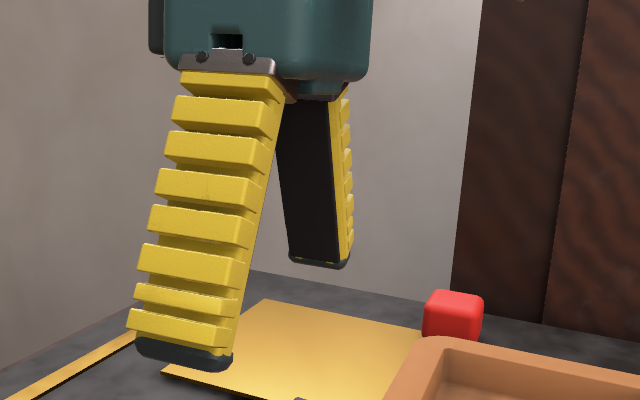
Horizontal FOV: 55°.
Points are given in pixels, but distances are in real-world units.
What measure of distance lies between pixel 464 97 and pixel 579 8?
724 mm

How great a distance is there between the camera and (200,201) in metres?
0.187

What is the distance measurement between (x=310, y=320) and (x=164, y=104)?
1134 mm

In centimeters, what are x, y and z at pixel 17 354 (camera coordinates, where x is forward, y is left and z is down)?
(191.8, 94.5, 48.2)

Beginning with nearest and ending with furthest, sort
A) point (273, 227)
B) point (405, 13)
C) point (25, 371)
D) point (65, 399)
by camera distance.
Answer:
1. point (65, 399)
2. point (25, 371)
3. point (405, 13)
4. point (273, 227)

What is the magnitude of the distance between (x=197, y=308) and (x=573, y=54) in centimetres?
53.9

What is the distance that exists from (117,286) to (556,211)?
1.390 metres

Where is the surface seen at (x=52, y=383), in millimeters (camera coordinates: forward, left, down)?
(442, 193, 132)

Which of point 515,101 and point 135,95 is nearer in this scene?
point 515,101

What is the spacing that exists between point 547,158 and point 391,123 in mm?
768

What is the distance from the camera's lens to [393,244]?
142.3 cm

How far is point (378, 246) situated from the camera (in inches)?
56.58

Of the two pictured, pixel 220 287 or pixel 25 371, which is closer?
pixel 220 287

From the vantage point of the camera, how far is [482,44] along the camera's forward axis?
24.84 inches

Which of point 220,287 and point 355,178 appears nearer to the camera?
point 220,287

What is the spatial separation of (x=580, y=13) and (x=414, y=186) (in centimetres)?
80.5

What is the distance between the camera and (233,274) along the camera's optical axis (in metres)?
0.180

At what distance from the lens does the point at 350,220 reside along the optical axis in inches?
11.60

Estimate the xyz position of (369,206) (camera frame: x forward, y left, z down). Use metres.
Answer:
(1.430, -0.115, 0.015)

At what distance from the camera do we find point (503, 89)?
24.83 inches

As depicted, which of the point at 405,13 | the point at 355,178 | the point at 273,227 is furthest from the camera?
the point at 273,227

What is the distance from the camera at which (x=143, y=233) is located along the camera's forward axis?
1.672 m

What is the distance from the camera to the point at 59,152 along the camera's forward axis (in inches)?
68.17
